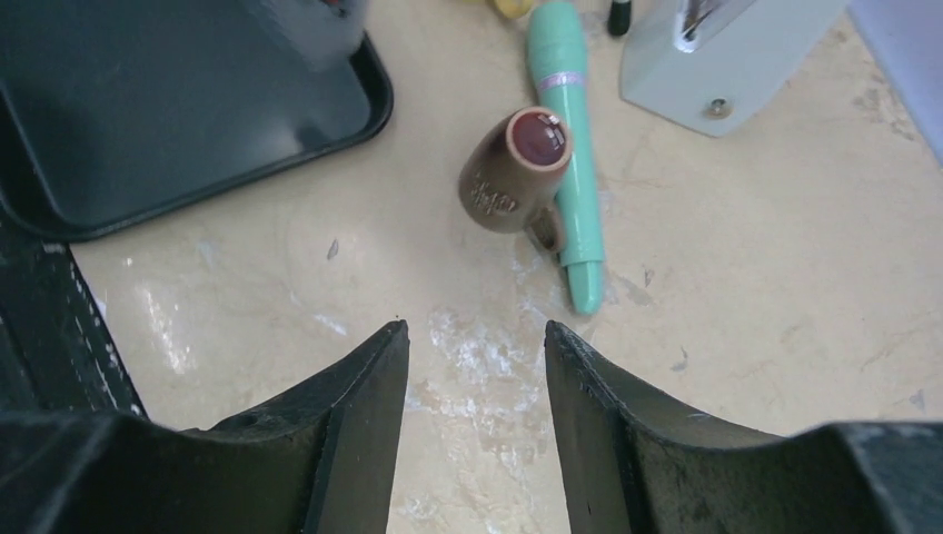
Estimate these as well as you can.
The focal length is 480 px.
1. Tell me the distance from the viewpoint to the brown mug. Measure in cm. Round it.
The range from the camera to the brown mug is 28 cm.
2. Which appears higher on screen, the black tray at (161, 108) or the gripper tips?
In the photo, the black tray at (161, 108) appears higher than the gripper tips.
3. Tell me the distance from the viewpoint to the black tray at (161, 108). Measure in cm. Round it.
The range from the camera to the black tray at (161, 108) is 32 cm.
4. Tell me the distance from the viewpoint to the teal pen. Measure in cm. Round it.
The range from the camera to the teal pen is 35 cm.
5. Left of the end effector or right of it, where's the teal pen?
The lateral correction needed for the teal pen is to the right.
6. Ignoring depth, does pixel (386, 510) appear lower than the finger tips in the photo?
Yes.
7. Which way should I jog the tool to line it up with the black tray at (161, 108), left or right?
The black tray at (161, 108) lies to the gripper's left.
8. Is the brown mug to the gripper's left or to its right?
Relative to my fingers, the brown mug is on my right.
